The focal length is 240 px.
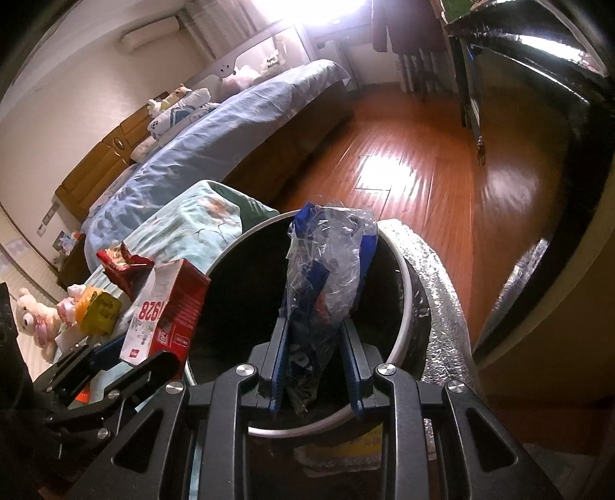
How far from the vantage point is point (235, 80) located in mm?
1622

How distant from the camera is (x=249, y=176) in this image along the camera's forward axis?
899 millimetres

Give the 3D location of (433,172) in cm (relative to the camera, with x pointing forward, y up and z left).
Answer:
(87.8, 40.0, -52.5)

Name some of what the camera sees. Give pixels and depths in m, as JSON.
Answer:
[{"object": "carton", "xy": [164, 312], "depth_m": 0.129}]

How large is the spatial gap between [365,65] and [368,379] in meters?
2.631

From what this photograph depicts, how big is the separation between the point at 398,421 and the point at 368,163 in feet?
3.906

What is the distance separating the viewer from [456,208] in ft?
2.373

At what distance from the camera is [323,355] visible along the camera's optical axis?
11.8 centimetres

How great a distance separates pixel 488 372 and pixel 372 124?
1.578 meters

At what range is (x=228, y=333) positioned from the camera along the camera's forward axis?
9.16 inches

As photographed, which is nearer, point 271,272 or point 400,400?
point 400,400

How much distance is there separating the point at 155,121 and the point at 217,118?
1.125 m

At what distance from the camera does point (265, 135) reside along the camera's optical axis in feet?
2.915

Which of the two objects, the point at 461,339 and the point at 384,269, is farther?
the point at 461,339

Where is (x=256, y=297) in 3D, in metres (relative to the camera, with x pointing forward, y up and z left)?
(0.263, -0.037, 0.064)

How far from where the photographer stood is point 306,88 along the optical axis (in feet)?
3.356

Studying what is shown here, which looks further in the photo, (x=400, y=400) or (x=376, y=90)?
(x=376, y=90)

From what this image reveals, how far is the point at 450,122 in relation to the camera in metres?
1.091
